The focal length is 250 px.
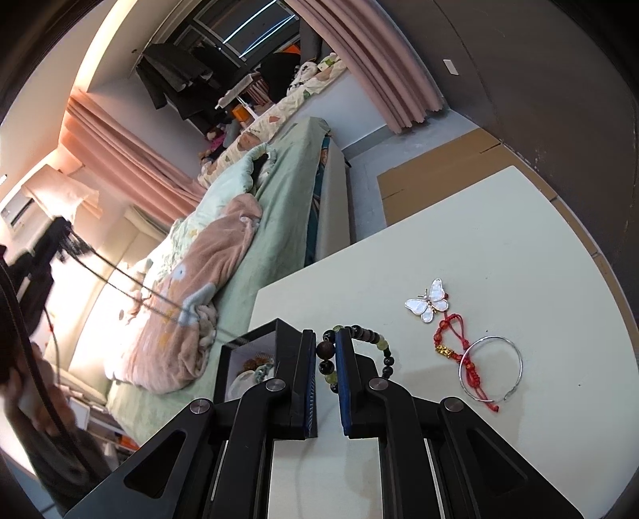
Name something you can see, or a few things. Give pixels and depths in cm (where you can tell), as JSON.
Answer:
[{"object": "red cord bracelet", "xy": [455, 351]}, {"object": "table", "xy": [479, 240], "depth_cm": 20.3}, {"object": "chain", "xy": [471, 374]}, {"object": "white butterfly brooch", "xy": [427, 300], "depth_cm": 20.8}, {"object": "silver bangle", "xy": [491, 367]}, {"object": "bed", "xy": [278, 219], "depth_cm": 60.6}]

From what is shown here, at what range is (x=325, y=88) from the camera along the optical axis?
4.074ft

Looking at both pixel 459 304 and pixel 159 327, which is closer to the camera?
pixel 459 304

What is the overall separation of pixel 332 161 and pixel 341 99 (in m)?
0.566

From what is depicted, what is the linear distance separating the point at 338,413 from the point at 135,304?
5.205 ft

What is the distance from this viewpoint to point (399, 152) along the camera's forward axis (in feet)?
4.174

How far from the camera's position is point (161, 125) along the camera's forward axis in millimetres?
1661

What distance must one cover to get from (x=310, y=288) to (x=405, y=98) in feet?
4.630

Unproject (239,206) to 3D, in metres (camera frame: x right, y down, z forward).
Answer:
(-0.244, -0.201, 0.674)

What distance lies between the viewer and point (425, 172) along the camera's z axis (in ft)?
3.367

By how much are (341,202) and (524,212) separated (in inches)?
35.03

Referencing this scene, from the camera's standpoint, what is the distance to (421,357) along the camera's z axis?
18.5 centimetres

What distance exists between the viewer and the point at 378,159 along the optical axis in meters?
1.383

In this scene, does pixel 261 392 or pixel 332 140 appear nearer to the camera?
pixel 261 392

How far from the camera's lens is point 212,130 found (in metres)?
2.065

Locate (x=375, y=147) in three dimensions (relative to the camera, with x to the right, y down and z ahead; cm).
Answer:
(36.1, -88.3, 151.6)

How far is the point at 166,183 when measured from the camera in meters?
1.652

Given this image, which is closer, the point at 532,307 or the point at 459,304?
the point at 532,307
